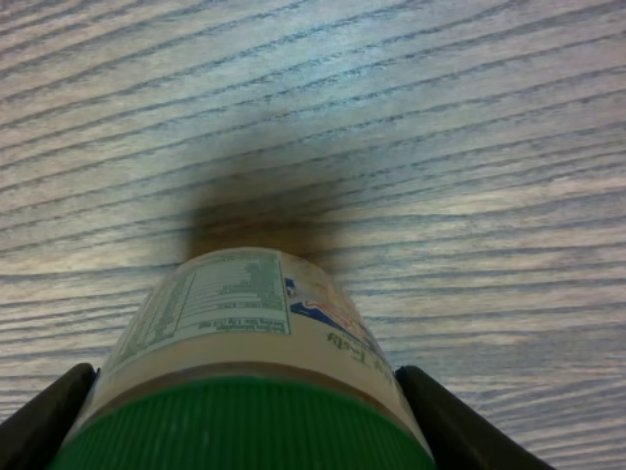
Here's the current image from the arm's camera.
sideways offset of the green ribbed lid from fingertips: 0.3cm left
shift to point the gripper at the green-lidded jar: 0.1cm left, 2.5cm up
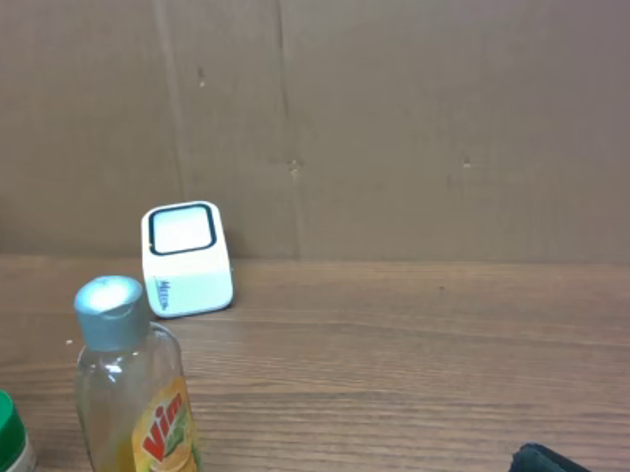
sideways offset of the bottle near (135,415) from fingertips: 6.0cm left
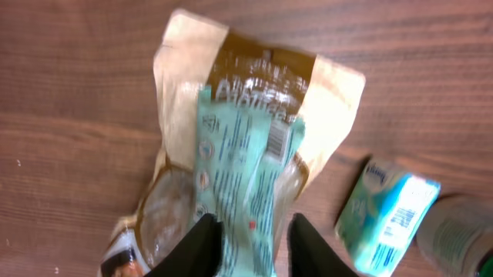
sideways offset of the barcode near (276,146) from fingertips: 1.9cm right
